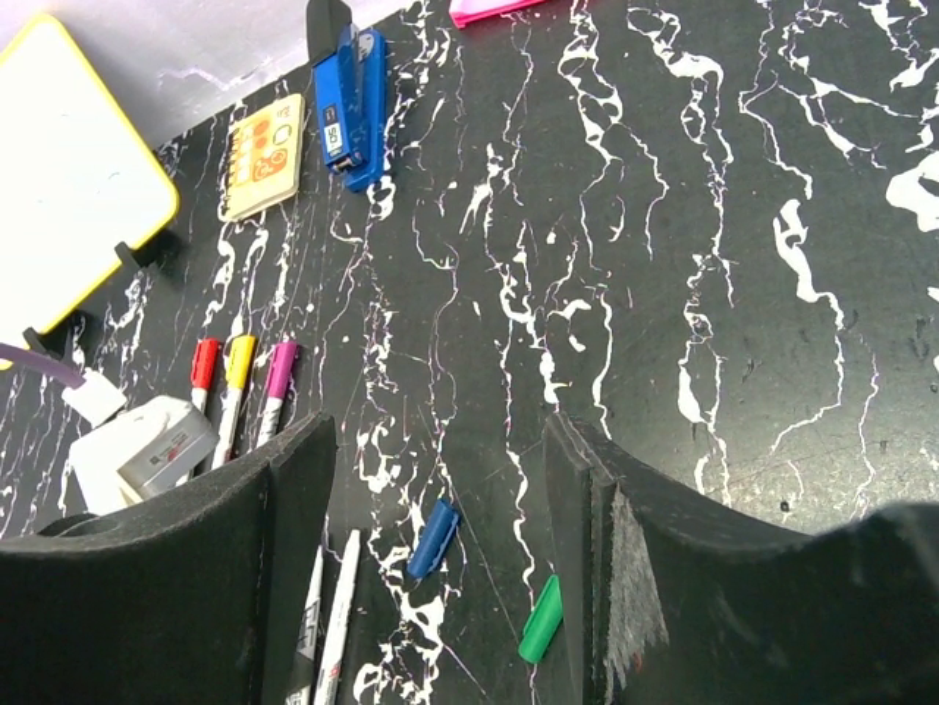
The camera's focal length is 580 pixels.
- fingertip approach distance the red-capped pen: 21.5 cm.
- the green cap at pixel column 539, row 630 left/right of gripper: Right.
- jaw tip to the blue pen cap at pixel column 445, row 520 distance: 17.0 cm.
- measured depth of the green cap at pixel column 539, row 630: 26.2 cm.
- the red-capped pen lateral offset relative to the gripper: 19.6 cm left.
